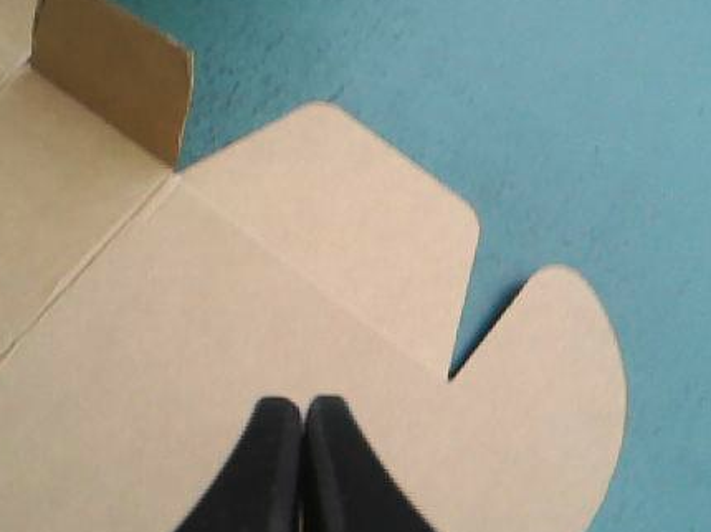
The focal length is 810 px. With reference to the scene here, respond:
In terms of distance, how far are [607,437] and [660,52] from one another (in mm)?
259

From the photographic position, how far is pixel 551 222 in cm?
48.9

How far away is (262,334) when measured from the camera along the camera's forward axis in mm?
416

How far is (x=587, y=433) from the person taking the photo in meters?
0.456

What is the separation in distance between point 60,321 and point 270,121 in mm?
159

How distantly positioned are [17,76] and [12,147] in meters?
0.041

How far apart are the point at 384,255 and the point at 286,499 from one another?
0.363 meters

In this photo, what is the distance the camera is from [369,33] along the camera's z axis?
0.492 meters

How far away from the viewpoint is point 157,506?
37.7 cm

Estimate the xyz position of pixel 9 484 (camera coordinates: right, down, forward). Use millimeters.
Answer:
(-155, 98, 359)

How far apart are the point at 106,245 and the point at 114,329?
0.144 feet

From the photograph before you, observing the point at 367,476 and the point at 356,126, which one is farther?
the point at 356,126

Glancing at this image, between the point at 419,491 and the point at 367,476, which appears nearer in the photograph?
the point at 367,476

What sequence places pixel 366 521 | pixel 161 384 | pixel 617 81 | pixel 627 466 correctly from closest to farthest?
pixel 366 521
pixel 161 384
pixel 627 466
pixel 617 81

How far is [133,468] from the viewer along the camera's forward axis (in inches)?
14.87

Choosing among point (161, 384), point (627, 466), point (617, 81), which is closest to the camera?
point (161, 384)

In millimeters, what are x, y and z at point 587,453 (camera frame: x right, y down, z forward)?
(123, 100, 453)

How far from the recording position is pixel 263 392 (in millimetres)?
408

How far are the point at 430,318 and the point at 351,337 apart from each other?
47 millimetres

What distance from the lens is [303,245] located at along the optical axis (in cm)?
43.9

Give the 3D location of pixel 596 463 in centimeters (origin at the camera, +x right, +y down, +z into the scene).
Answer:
(12.7, 10.5, 45.2)

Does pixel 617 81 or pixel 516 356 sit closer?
pixel 516 356

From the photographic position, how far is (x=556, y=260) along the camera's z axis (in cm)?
48.2
